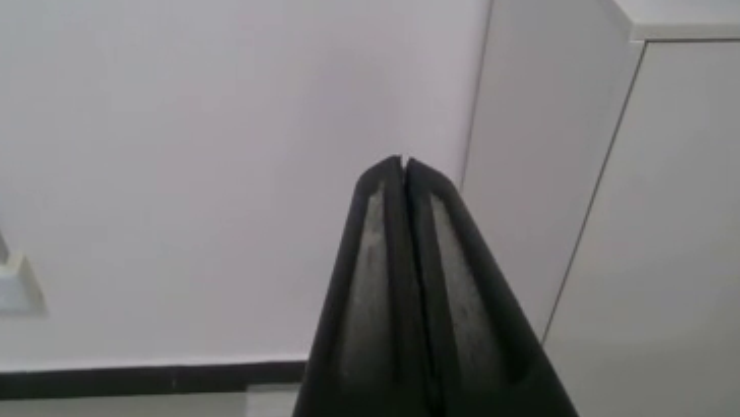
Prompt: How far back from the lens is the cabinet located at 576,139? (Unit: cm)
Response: 45.0 centimeters

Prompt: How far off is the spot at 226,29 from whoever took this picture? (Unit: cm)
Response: 63.7 centimeters

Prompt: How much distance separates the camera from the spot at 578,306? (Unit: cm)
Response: 51.0 centimeters

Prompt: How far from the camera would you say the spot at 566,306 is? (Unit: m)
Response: 0.507 meters

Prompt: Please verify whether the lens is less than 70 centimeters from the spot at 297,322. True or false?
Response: False

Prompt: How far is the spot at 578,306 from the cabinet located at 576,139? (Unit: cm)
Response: 13.5 centimeters

